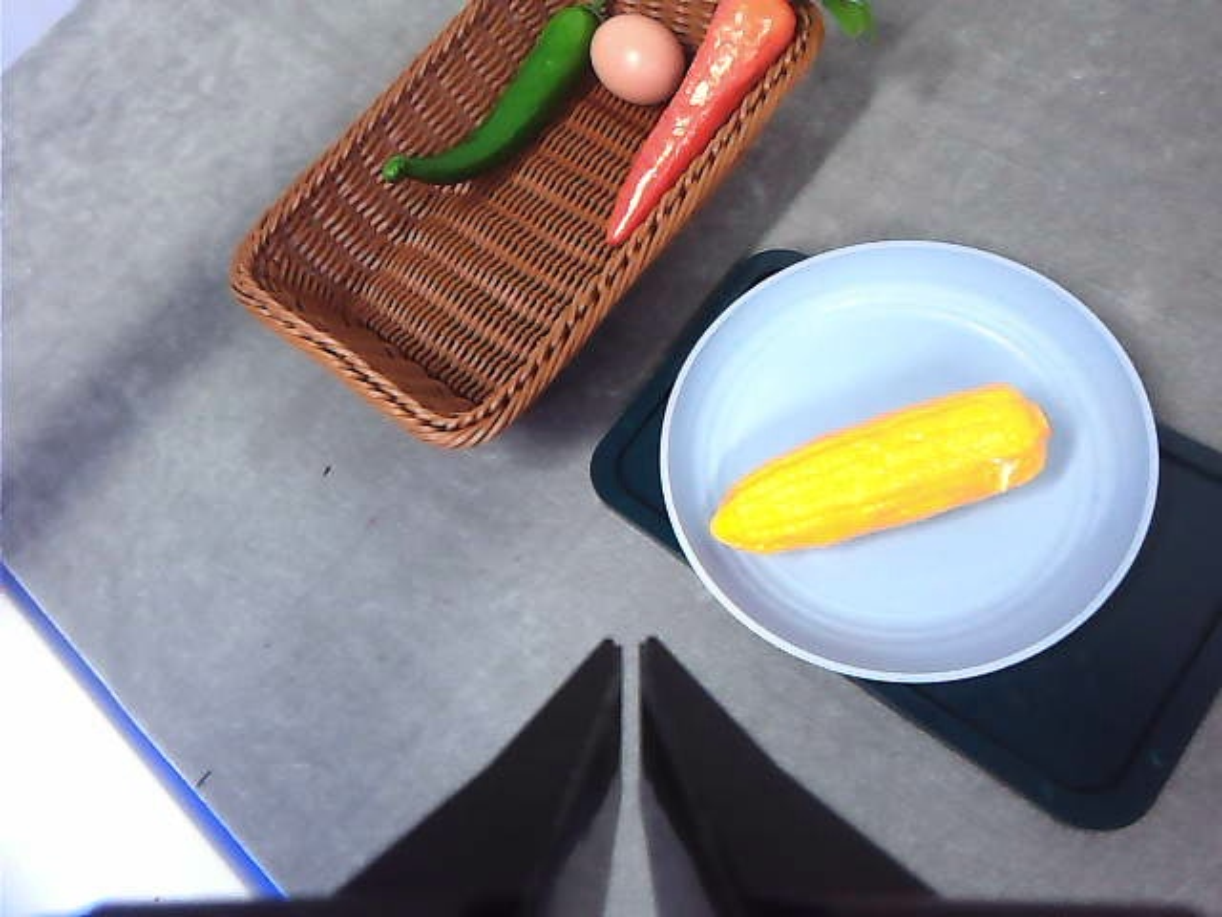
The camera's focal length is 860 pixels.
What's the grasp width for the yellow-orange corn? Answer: 0.044 meters
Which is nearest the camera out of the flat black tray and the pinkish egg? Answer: the flat black tray
